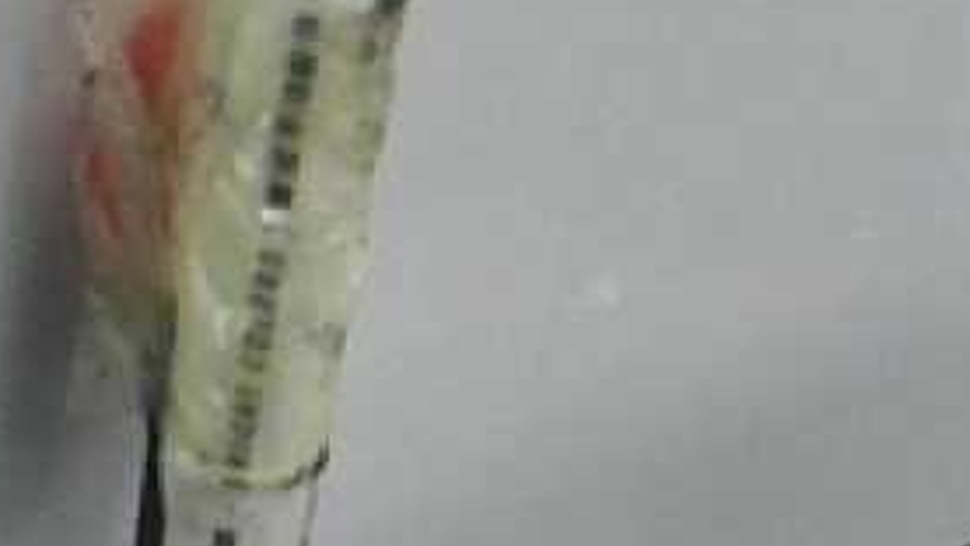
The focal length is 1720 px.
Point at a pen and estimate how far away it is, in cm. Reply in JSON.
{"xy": [267, 250], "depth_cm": 13.2}
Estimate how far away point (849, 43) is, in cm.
19.7
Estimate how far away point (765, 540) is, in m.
0.234
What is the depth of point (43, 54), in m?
0.139
